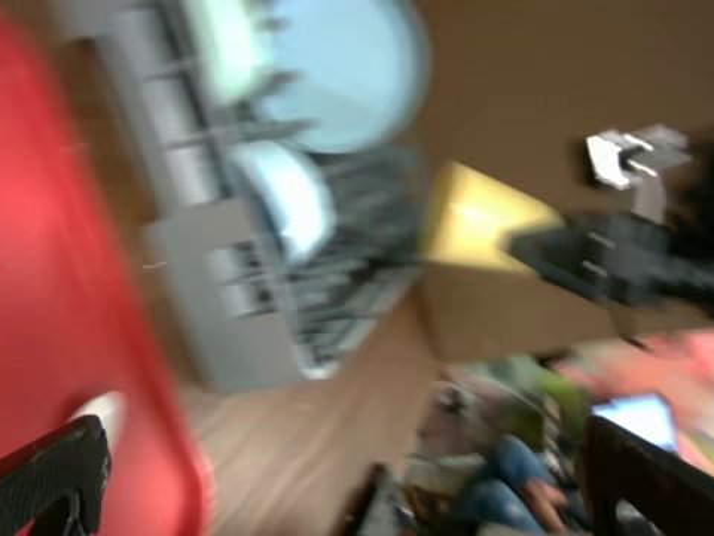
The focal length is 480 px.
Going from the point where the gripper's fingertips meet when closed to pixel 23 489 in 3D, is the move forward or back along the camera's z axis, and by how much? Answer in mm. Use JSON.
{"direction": "back", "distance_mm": 26}

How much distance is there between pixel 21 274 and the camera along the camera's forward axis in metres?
0.297

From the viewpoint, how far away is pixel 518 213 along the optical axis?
35.3 centimetres

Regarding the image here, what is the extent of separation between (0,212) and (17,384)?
0.107 metres

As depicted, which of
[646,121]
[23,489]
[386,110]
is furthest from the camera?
[646,121]

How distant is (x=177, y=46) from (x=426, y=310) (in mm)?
725

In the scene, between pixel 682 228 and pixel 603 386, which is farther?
pixel 603 386

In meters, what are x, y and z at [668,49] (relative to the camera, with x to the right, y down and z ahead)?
(0.475, -0.333, 0.741)

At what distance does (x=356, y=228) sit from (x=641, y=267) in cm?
36.9

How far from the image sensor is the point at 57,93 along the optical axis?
0.344 meters

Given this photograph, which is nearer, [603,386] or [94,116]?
[94,116]

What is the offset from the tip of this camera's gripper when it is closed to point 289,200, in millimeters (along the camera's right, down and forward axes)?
(-48, -85, 267)

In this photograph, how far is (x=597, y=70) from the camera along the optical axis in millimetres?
778

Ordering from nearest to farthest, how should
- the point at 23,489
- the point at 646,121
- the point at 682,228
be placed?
the point at 23,489, the point at 682,228, the point at 646,121

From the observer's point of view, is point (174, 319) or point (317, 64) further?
point (317, 64)

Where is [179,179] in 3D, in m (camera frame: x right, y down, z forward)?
(-0.138, -0.069, 0.371)

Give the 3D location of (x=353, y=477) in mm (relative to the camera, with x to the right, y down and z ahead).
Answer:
(-5, 263, 603)

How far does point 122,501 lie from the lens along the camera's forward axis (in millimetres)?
328

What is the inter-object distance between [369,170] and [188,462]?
0.455m

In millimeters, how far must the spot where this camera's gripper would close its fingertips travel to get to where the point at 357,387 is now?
577

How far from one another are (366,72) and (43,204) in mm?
341

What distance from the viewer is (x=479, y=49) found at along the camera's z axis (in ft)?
2.706

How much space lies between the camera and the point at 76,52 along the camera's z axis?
1.199 ft

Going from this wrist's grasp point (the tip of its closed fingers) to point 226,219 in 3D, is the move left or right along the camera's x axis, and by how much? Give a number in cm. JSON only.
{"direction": "left", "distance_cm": 9.6}

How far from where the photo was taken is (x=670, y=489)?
0.229 feet

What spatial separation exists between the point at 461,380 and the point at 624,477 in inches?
94.26

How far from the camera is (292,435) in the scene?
1.676 ft
